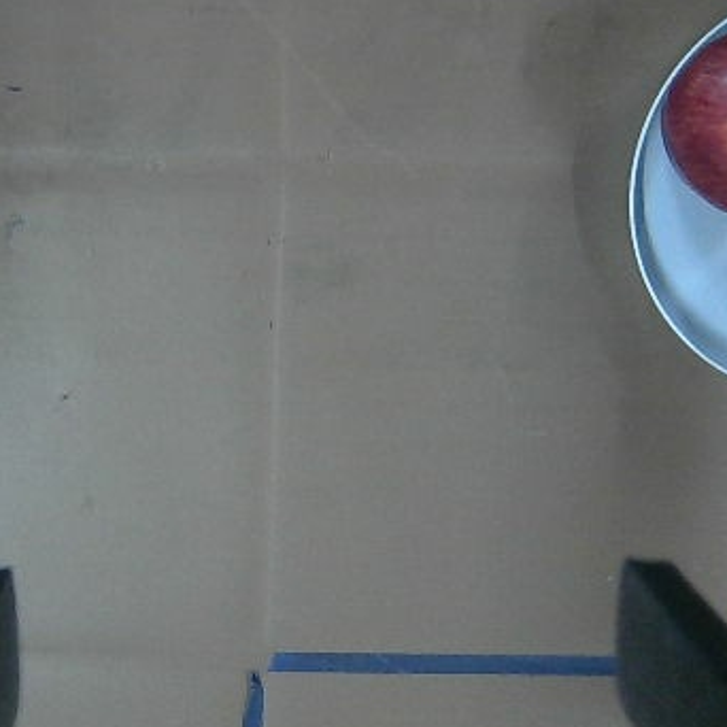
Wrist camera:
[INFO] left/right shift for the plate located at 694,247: Right: 19.0 cm.
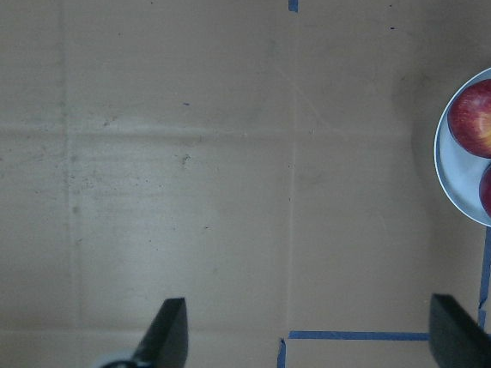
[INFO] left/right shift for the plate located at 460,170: Right: 19.0 cm.
